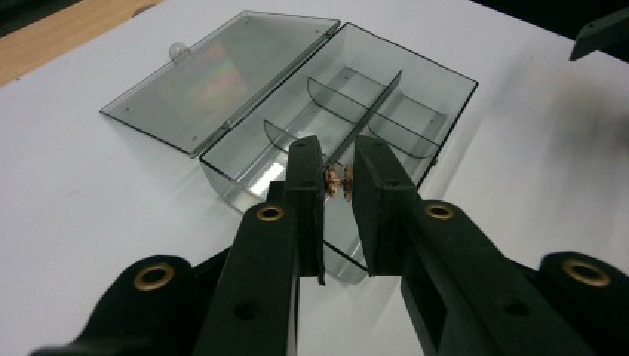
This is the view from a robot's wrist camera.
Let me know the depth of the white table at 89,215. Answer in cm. About 22.5cm.
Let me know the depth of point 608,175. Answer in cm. About 27.0cm.
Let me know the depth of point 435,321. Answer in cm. About 7.0cm.
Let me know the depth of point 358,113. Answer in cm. About 26.5cm.
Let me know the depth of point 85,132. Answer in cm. About 26.1cm.
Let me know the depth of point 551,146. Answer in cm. About 28.3cm.
